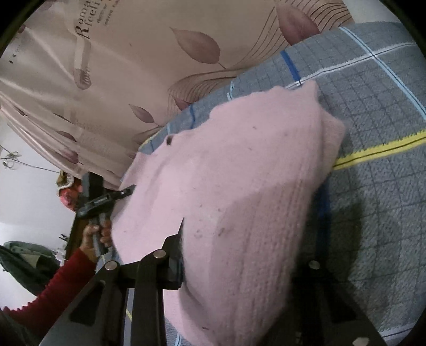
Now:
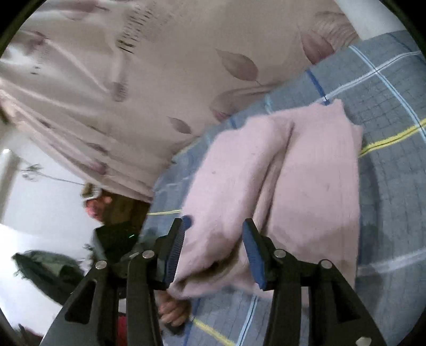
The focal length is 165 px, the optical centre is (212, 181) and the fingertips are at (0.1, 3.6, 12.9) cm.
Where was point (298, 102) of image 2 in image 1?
[265, 87]
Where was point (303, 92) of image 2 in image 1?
[273, 75]
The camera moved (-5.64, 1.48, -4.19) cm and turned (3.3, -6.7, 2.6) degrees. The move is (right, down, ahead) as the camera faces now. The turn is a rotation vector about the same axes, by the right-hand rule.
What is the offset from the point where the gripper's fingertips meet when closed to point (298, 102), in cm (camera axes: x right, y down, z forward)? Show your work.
Same point in image 1: (265, 87)
Lens distortion: too large to triangulate
Estimated depth: about 21.8 cm
Right of the camera: about 13.8 cm
Down from the camera: about -12.6 cm
From the fingertips = (right, down, depth) - fingertips = (13.8, -12.6, 21.8) - (0.1, 3.6, 12.9) = (13.7, -16.2, 8.9) cm
Between the fingers? no
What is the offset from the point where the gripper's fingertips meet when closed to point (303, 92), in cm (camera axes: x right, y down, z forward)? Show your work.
Same point in image 1: (273, 75)
Lens distortion: too large to triangulate
Estimated depth: about 21.2 cm
Right of the camera: about 15.0 cm
Down from the camera: about -14.6 cm
From the fingertips = (right, down, depth) - fingertips = (15.0, -14.6, 21.2) - (0.1, 3.6, 12.9) = (14.9, -18.2, 8.3) cm
Between the fingers? no
